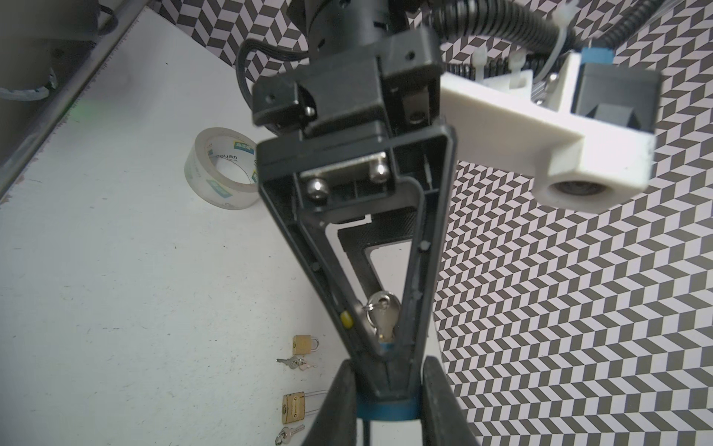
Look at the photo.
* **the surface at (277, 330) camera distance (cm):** 35.1
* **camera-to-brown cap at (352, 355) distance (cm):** Not in this picture.
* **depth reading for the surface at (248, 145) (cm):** 39.0
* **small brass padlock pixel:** (305, 344)
